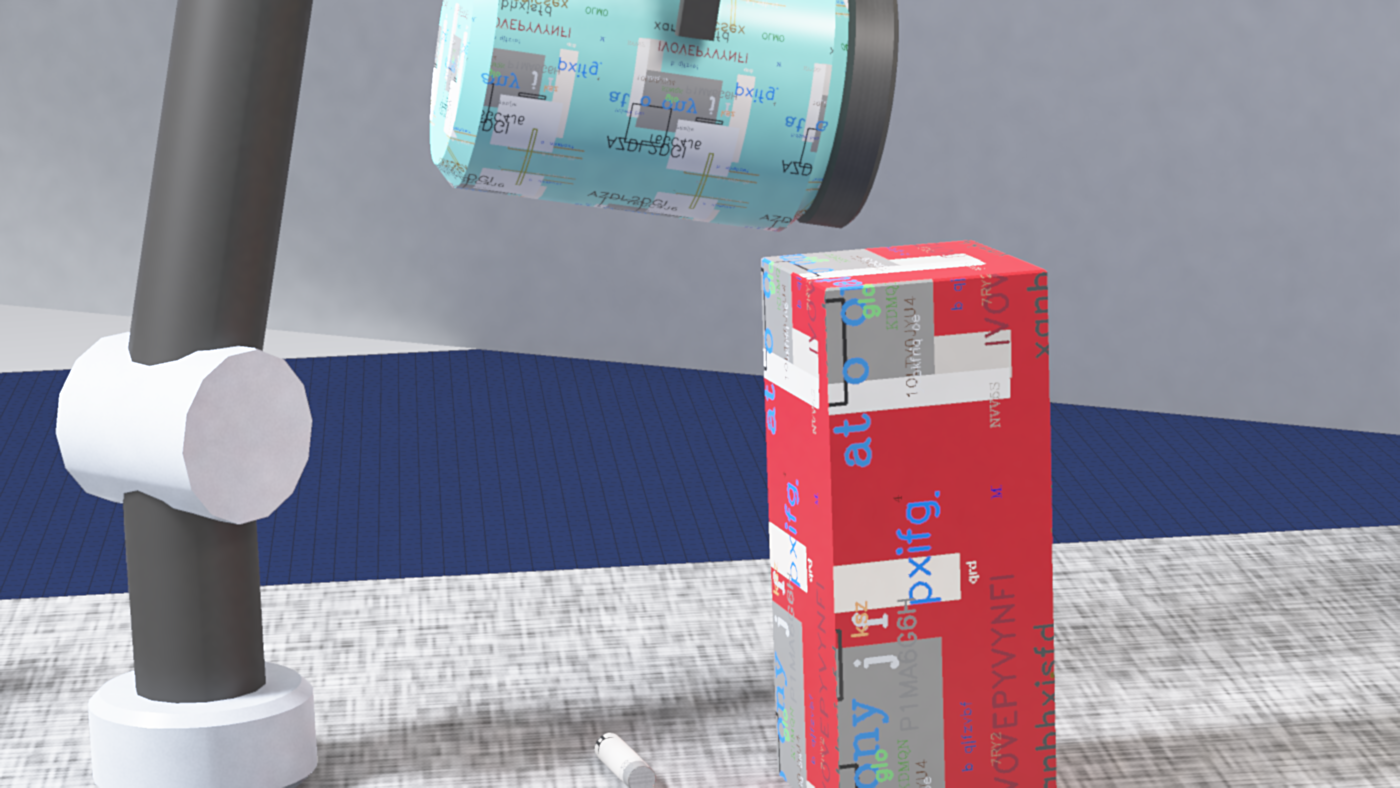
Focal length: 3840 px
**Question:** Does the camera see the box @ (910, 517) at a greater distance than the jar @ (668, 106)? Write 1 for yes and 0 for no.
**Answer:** 1

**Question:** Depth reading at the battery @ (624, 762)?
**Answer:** 1.35 metres.

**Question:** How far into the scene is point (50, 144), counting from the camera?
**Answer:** 6.42 metres.

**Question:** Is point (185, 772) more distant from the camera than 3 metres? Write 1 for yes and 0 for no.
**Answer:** 0

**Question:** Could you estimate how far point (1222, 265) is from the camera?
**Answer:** 5.24 metres.

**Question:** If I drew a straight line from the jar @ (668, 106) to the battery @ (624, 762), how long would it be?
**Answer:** 0.36 metres.

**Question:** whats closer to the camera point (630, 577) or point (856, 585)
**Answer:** Point (856, 585).

